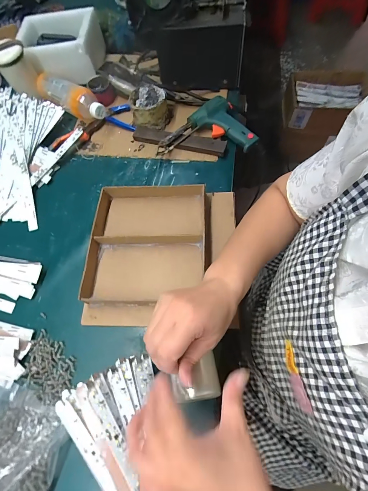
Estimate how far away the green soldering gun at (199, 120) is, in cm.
55.5
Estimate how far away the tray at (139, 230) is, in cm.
47.2
